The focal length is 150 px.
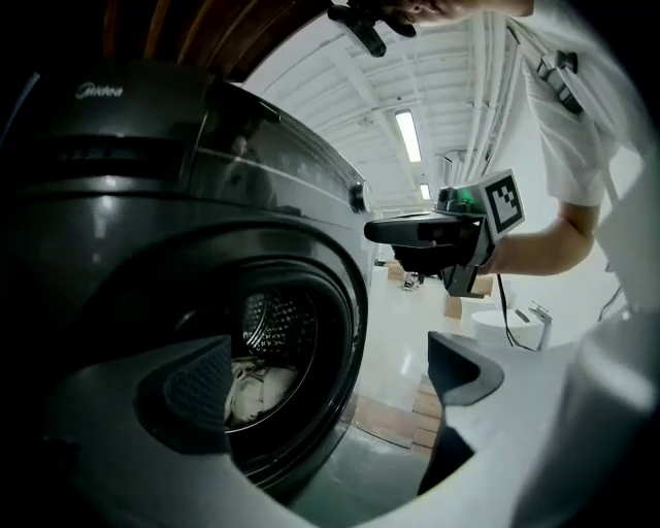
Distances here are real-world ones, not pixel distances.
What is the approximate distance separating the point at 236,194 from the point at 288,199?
5.7cm

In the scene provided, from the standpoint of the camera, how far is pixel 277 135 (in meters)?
0.138

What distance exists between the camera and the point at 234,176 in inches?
4.28

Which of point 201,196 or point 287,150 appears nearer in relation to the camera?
point 201,196

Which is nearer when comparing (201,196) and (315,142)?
(201,196)

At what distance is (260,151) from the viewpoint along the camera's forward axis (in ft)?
0.409

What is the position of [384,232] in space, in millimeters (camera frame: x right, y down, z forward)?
(54, -31, 157)

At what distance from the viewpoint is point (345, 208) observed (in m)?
0.258

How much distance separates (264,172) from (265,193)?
0.82 inches

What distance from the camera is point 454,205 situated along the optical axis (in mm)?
148

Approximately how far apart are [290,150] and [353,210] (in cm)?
15.6

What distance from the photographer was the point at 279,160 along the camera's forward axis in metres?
0.144

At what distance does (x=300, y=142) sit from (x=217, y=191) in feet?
0.412

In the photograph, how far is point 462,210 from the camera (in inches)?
5.44

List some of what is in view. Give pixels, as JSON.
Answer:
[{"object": "dark front-loading washing machine", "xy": [156, 207]}]

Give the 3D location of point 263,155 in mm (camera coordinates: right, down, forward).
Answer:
(-68, -105, 128)

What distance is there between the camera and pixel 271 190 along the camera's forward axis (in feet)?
0.460
